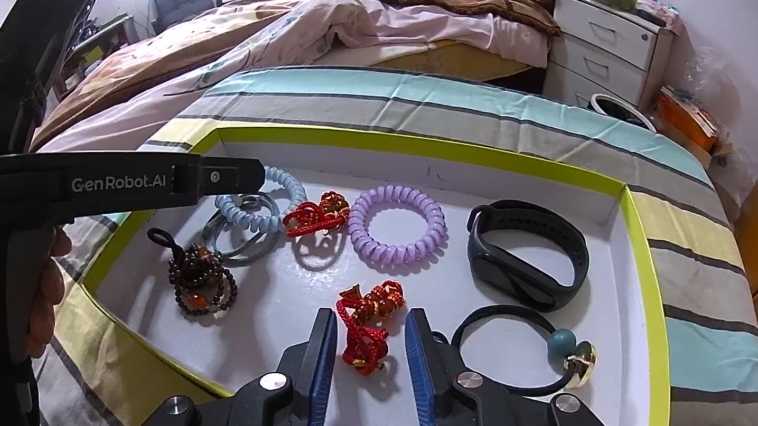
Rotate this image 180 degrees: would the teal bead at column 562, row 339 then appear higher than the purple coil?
yes
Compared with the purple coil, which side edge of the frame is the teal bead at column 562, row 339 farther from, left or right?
left
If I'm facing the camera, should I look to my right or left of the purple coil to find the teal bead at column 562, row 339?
left
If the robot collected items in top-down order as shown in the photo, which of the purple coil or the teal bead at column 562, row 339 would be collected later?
the teal bead
